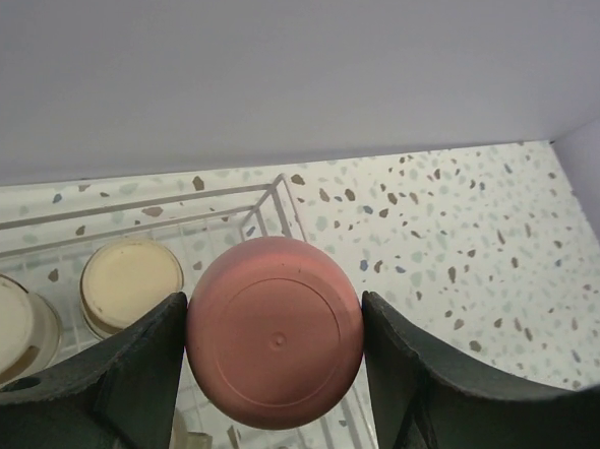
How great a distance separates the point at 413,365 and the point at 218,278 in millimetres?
64

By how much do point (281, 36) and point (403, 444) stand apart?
0.297 meters

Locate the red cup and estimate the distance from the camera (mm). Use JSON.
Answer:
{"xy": [274, 331], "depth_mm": 119}

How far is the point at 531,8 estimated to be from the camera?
1.226 feet

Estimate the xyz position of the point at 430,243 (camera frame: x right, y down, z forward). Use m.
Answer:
(0.189, 0.027, 0.571)

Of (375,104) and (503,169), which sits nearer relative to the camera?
(375,104)

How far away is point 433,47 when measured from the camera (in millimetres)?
384

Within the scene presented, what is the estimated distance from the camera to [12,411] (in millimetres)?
53

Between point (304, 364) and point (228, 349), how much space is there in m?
0.023

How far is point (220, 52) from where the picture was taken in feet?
1.005

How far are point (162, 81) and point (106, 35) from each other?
2.40 inches

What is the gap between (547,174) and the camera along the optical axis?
75.7 centimetres

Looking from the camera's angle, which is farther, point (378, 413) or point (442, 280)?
point (442, 280)

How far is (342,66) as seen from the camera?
0.370m

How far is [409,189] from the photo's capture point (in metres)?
0.592

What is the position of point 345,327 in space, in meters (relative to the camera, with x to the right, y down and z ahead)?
(0.014, 0.032, 0.122)

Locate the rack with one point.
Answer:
(274, 201)

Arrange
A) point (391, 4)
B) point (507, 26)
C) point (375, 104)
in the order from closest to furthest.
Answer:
point (391, 4) → point (507, 26) → point (375, 104)

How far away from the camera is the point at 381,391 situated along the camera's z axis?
0.359ft
